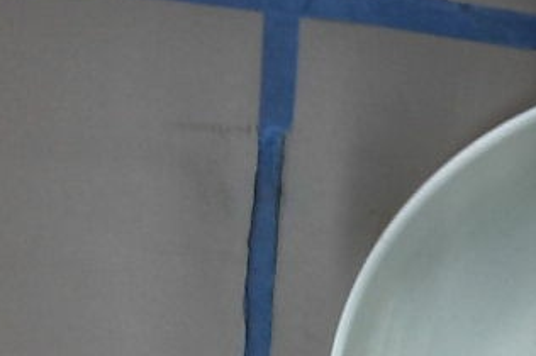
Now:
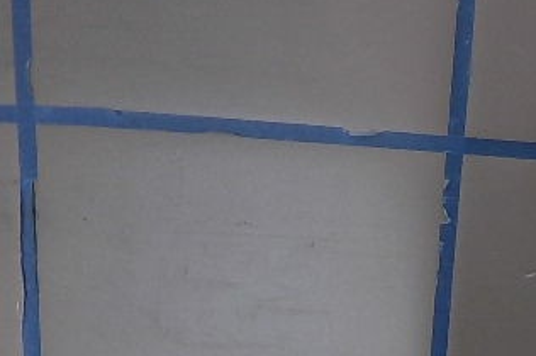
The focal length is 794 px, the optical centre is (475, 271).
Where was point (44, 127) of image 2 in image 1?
[320, 27]
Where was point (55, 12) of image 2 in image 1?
out of view
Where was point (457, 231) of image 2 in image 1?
out of view
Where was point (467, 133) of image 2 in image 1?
out of view
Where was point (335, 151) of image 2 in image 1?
out of view
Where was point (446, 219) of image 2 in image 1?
out of view
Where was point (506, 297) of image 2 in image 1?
out of view
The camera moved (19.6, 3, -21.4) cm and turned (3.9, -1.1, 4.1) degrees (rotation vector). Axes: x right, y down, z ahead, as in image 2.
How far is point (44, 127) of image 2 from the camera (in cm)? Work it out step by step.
Match in image 1: (320, 27)
Lens distortion: small
Without the rotation = (320, 27) rotated by (-3.9, 1.1, -4.1) degrees = (324, 97)
Disparity in x = 324 − 44 = 280 px
Pixels from centre = 324 − 475 = -151 px
Depth = (focal length × move right − pixels from centre × move ahead) / disparity = (794 × 19.6 − (-151) × (-21.4)) / 280 = (15562.4 − 3231.4) / 280 = 12331 / 280 = 44.0 cm
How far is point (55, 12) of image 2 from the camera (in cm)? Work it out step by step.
Match in image 1: out of view, so can't triangulate
Estimated depth ≈ 42.9 cm
